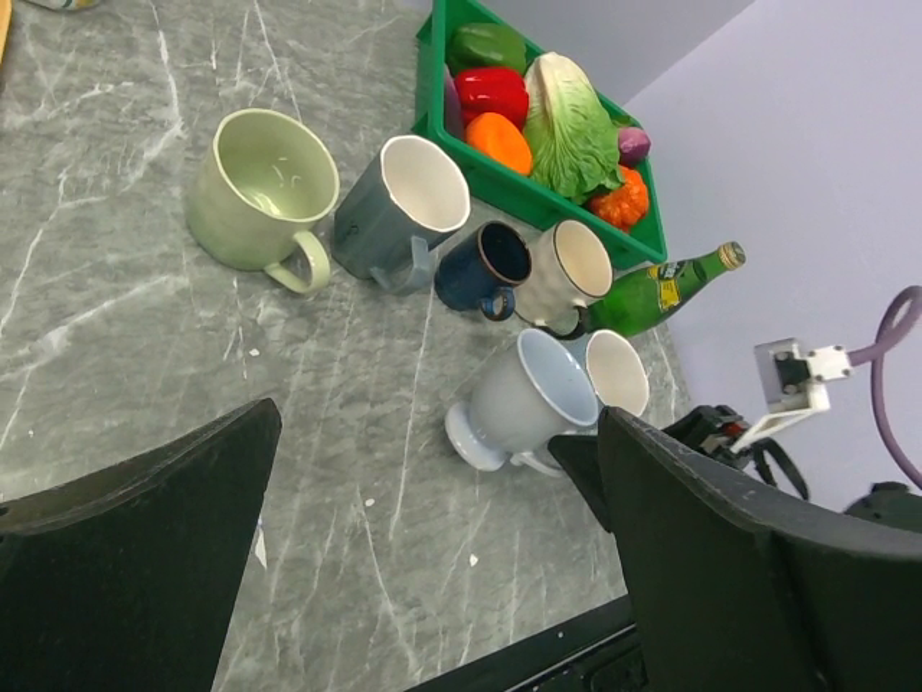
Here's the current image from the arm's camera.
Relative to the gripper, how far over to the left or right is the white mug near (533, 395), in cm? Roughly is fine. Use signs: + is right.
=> 6
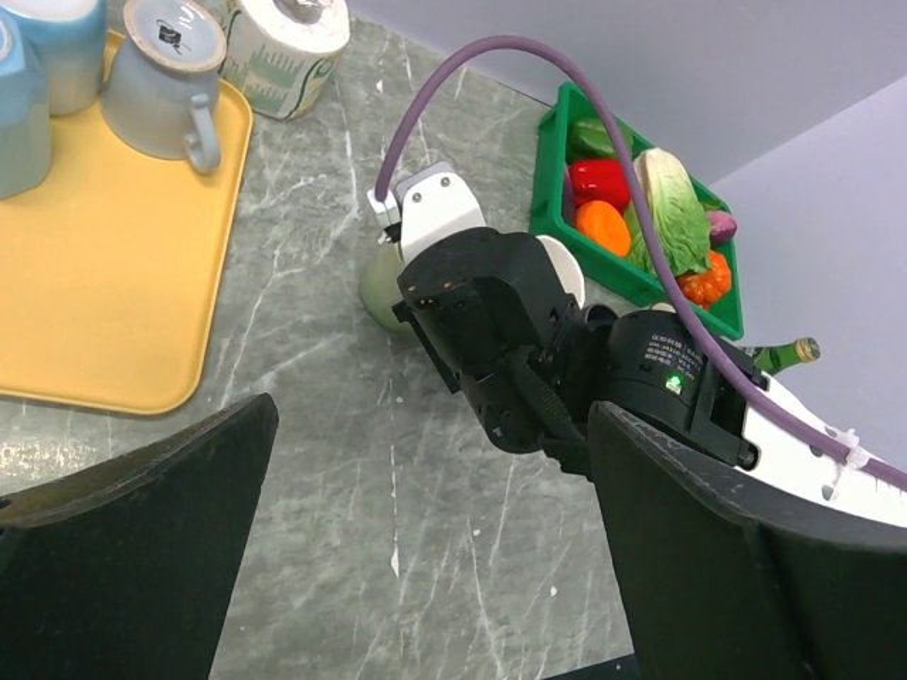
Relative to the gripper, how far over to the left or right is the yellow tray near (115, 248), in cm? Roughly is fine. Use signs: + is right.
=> -25
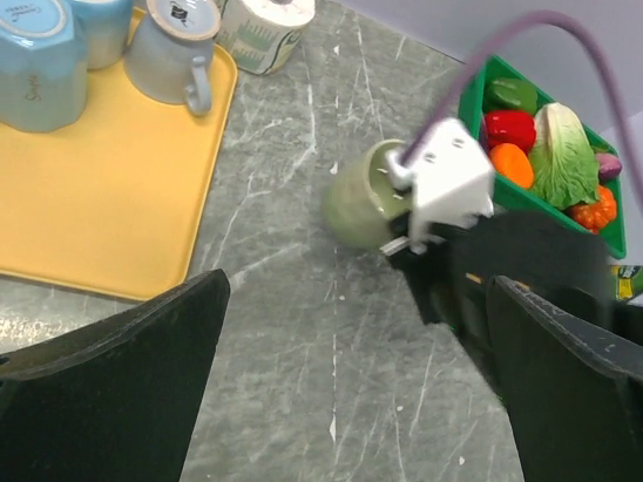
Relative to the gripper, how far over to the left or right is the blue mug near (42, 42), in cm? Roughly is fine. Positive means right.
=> -24
